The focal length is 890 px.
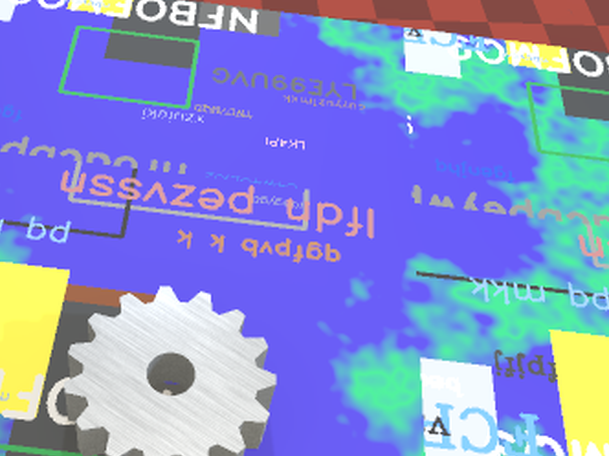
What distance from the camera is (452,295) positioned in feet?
0.939

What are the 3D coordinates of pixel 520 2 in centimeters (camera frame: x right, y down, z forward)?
(8.9, -9.4, 39.1)

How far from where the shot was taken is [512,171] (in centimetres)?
32.5

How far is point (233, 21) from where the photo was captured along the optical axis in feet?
1.161

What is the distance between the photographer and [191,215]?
289mm

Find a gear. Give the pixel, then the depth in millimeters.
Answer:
(155, 420), 224 millimeters

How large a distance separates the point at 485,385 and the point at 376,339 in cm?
3.4

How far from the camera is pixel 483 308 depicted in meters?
0.285

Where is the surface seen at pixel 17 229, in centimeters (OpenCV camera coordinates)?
(-9.1, 0.0, 27.4)

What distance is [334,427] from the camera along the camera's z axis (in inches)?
9.84

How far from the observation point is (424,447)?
0.251 metres

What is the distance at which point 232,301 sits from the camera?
271 millimetres
